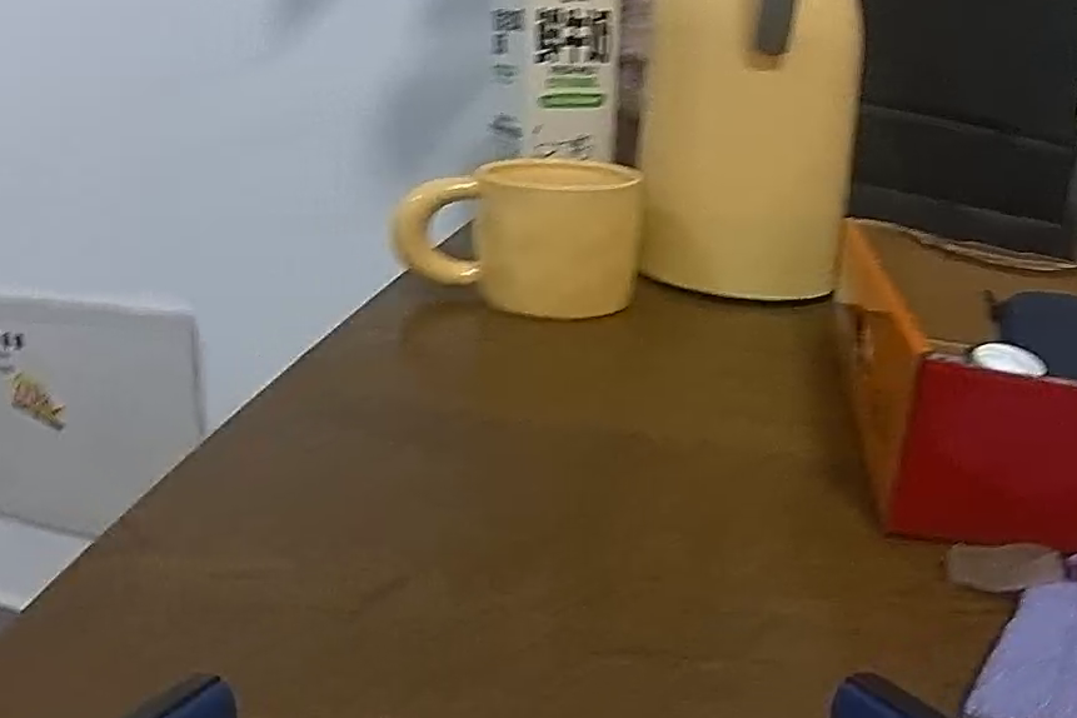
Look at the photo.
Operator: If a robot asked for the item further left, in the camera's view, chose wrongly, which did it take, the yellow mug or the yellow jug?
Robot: The yellow jug
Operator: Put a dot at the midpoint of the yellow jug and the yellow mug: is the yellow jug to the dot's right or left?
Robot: Right
